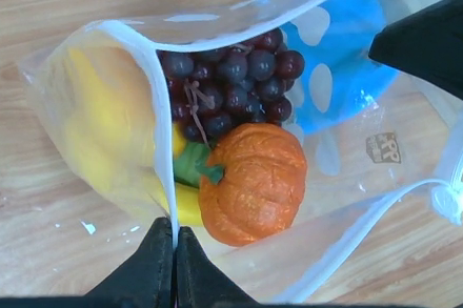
Set the gripper width for the dark purple fruit at 259,60: how wide is it? approximately 1.8 centimeters
Estimate how far from the lens the dark purple fruit at 259,60 is. approximately 25.6 centimeters
